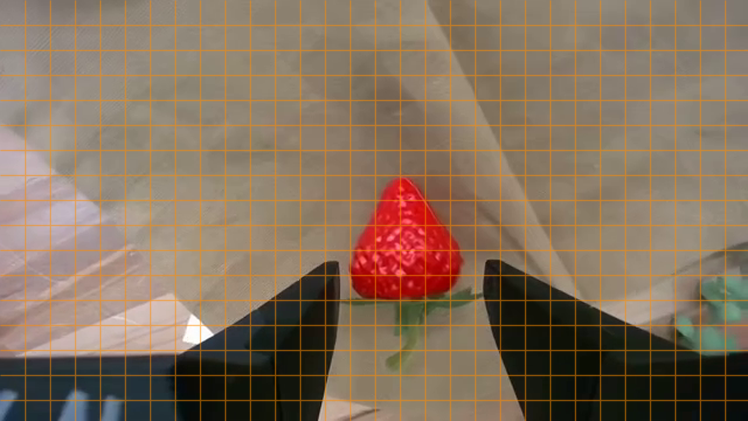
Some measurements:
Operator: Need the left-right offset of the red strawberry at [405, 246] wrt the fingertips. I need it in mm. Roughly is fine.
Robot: left: 4
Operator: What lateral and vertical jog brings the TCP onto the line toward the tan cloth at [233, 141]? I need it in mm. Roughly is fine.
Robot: left: 49, up: 38
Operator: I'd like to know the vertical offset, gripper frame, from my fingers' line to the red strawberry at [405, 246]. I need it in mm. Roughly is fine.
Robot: up: 13
